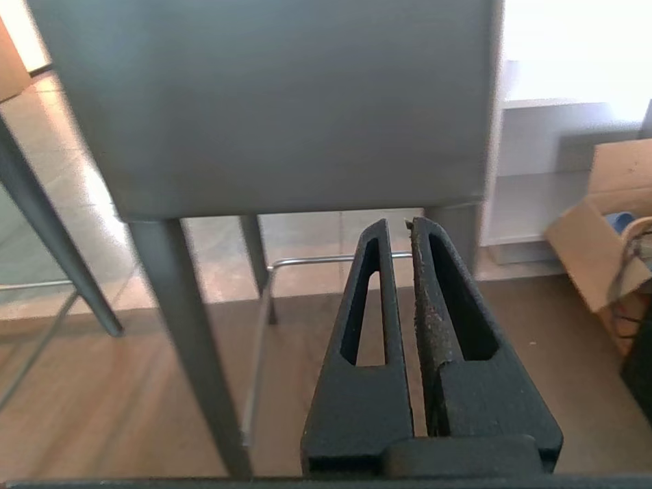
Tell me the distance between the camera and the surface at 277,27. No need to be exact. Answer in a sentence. Looking through the camera, the surface at 277,27 is about 338 millimeters away.
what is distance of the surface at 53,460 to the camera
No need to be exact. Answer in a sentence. Along the camera's viewing axis, the surface at 53,460 is 861 millimeters out.
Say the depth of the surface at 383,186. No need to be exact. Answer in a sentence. The estimated depth of the surface at 383,186 from the camera is 408 millimeters.
